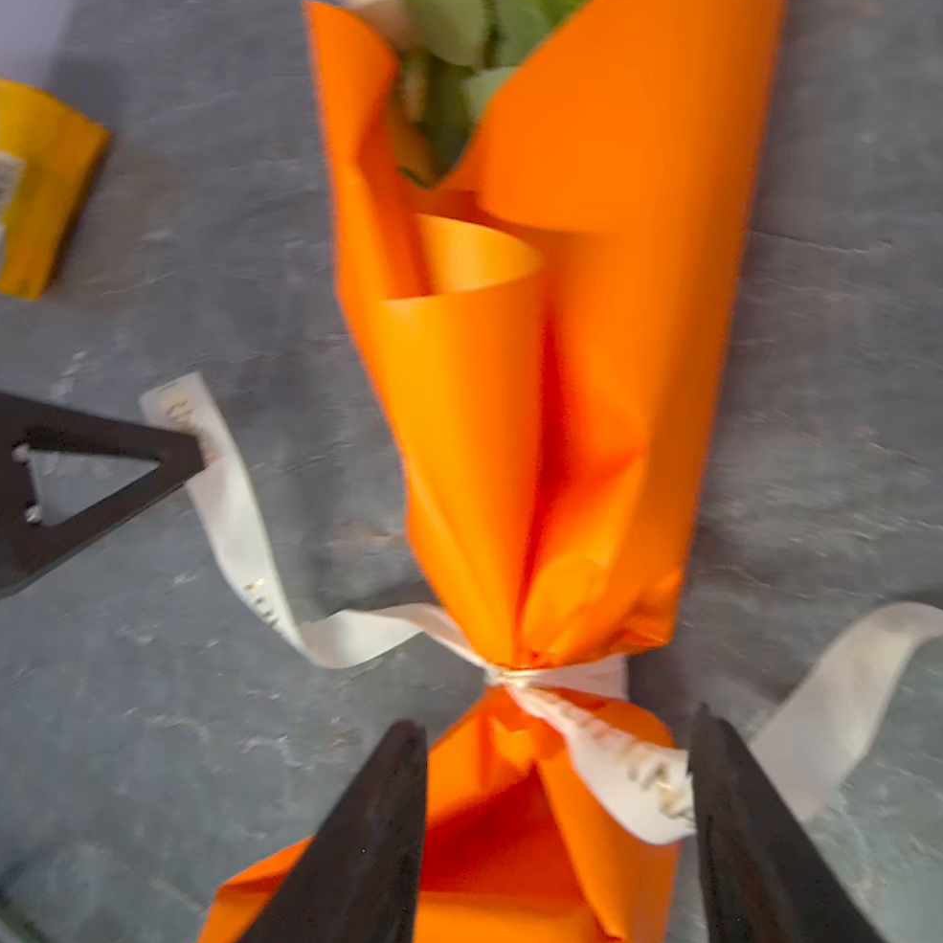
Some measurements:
Q1. Do you know how far the fingertips are from the cream ribbon?
1: 16.2 cm 2: 4.2 cm 3: 2.1 cm 4: 8.2 cm
A1. 1

Q2. Do you know how far the fingertips are from the orange paper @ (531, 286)?
1: 12.3 cm 2: 18.4 cm
A2. 1

